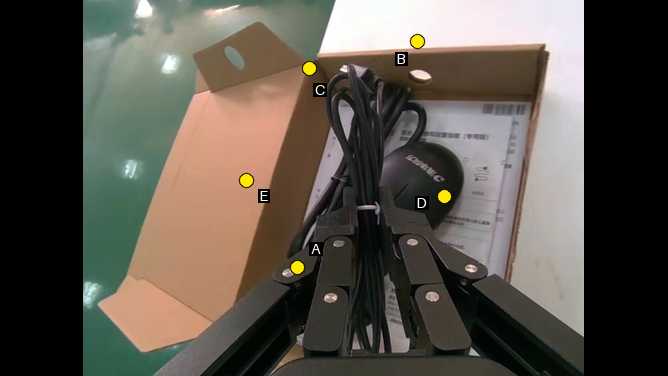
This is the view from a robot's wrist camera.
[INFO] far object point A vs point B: point B
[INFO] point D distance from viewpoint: 233 millimetres
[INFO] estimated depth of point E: 286 millimetres
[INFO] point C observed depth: 295 millimetres
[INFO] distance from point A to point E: 187 millimetres
